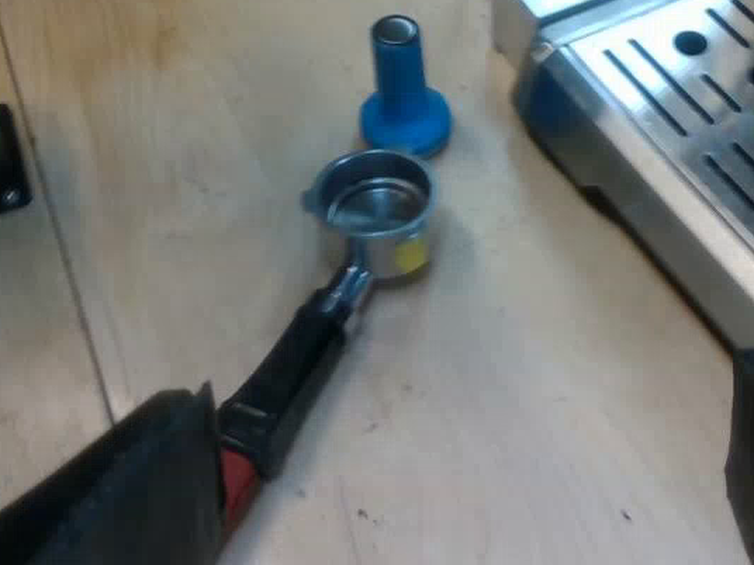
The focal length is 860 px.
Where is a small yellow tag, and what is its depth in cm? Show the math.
Pixel: (410, 255)
Edges: (395, 262), (426, 249)
Apparent size = √((426 − 395)² + (262 − 249)²) = 34 px
Actual size ≈ 1.6 cm
Distance = focal length × actual size ÷ apparent size = 860 × 1.6 ÷ 34 = 40.5 cm
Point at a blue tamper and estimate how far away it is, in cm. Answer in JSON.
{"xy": [407, 115], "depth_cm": 44.9}
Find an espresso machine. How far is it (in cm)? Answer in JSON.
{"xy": [698, 44], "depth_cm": 43.2}
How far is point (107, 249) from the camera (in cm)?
43.0
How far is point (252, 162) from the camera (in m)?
0.463
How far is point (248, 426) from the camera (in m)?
0.336
